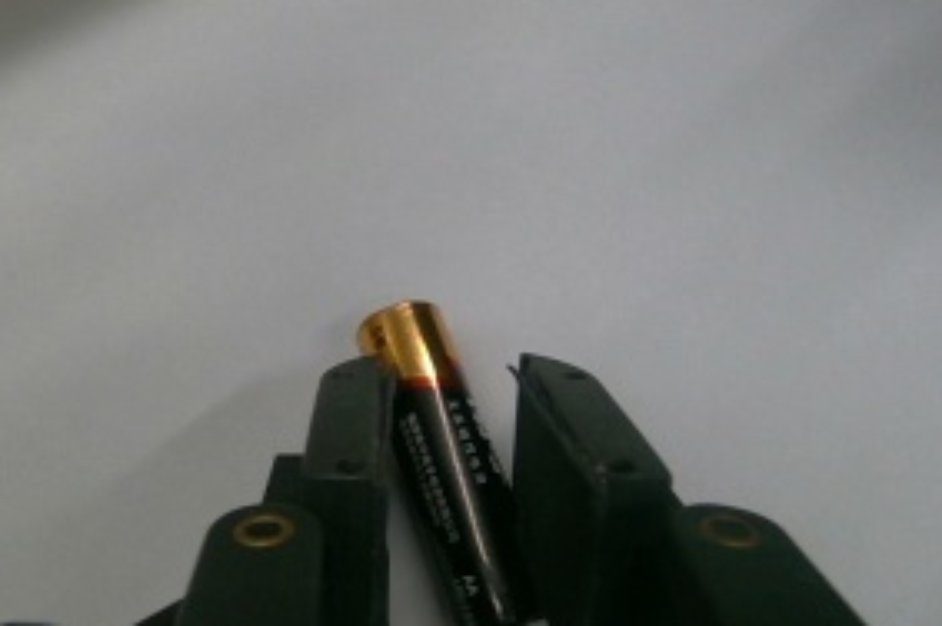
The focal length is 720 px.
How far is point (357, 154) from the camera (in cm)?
13.5
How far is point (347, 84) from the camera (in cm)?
14.2
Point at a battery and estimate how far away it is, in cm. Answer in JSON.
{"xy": [461, 497], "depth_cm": 8.9}
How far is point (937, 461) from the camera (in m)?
0.12
